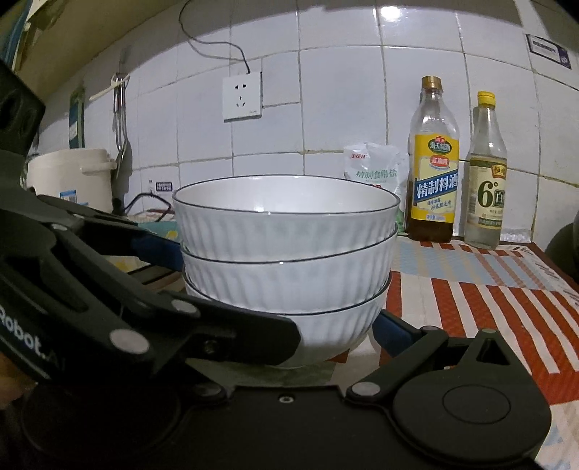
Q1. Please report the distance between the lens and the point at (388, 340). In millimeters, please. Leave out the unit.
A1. 106

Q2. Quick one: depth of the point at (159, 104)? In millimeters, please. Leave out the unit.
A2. 545

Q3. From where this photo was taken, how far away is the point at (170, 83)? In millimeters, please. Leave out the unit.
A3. 517

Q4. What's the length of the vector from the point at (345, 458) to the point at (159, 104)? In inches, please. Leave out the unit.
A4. 28.5

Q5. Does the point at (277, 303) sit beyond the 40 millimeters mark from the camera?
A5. Yes.

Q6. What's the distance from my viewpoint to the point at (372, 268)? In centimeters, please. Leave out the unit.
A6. 10.2

